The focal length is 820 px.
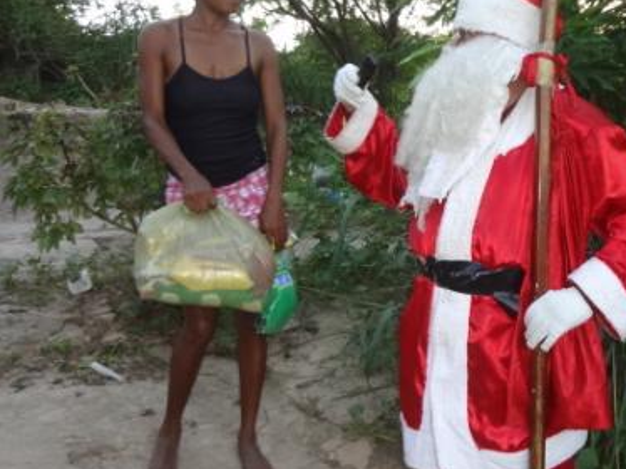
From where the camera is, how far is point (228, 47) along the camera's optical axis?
2349 mm

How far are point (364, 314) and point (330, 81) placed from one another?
28.1ft

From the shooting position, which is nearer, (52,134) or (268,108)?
(268,108)

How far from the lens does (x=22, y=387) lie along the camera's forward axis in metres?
3.14

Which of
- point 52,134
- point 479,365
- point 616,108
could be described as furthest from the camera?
point 52,134

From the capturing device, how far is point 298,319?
144 inches

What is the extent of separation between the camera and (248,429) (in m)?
2.57

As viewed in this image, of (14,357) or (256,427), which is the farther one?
(14,357)

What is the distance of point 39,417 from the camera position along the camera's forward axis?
284 centimetres

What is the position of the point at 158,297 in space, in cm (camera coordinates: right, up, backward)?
(-42, -17, -228)

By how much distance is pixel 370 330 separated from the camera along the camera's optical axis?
3192mm

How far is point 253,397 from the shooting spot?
253 centimetres

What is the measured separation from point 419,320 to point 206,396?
126 cm

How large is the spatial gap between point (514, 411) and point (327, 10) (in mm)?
11525

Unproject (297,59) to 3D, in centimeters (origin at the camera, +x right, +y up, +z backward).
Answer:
(-26, 298, -1411)

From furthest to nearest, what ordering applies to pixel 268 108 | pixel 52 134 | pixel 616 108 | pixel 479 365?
pixel 52 134, pixel 616 108, pixel 268 108, pixel 479 365

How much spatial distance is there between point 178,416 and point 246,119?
91 centimetres

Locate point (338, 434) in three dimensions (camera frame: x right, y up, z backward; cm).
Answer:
(9, -68, -279)

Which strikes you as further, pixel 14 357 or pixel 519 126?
pixel 14 357

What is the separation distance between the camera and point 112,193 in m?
3.57

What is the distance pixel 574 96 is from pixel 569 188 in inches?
9.2

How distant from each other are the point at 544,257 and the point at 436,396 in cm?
44

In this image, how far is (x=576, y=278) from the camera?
5.70ft
